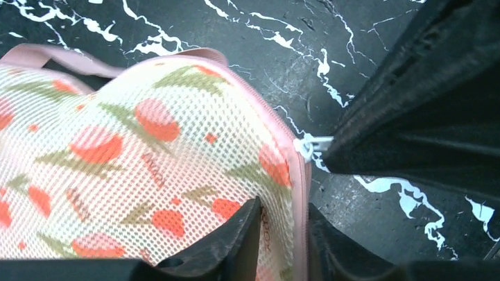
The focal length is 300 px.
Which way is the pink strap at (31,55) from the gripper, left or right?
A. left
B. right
A.
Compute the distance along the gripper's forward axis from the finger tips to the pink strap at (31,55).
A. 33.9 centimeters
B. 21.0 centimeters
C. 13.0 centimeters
C.
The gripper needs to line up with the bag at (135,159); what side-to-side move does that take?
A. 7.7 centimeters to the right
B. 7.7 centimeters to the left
B.
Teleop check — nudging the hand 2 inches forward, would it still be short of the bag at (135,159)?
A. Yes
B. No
B.
